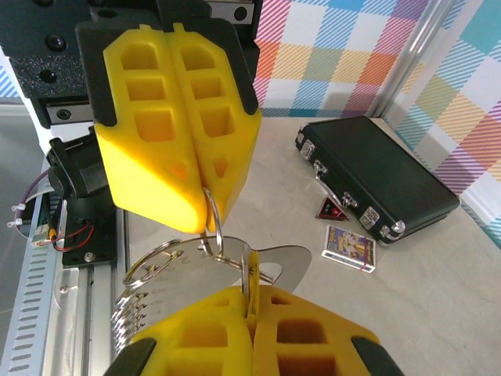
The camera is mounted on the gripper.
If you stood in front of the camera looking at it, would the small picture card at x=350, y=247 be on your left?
Yes.
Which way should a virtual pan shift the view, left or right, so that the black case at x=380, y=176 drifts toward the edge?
Left.
